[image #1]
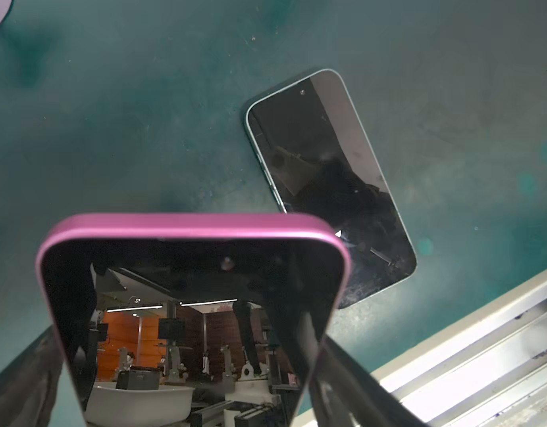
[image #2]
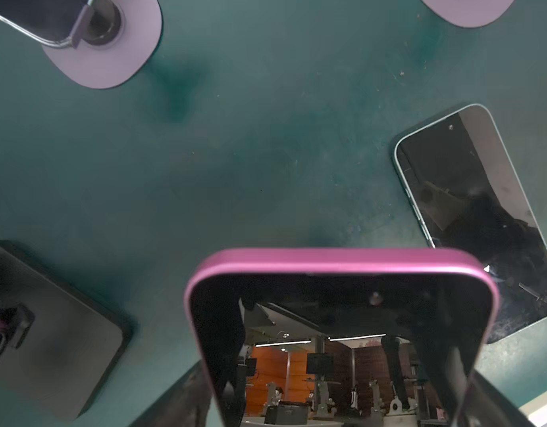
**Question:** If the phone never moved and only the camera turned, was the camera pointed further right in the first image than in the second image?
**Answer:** yes

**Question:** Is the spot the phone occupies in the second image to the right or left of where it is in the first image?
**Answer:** right

